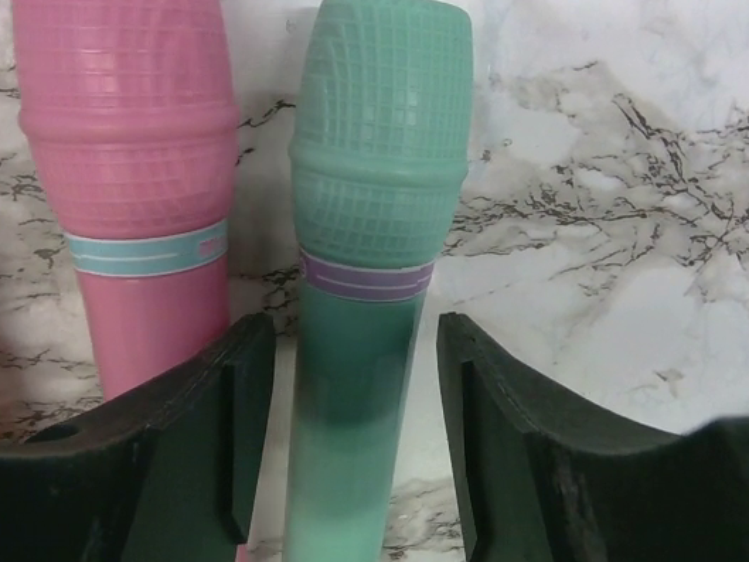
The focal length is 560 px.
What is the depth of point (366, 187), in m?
0.12
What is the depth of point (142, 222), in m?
0.11
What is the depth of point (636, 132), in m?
0.19
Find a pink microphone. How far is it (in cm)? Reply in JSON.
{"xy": [128, 116], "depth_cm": 10.5}
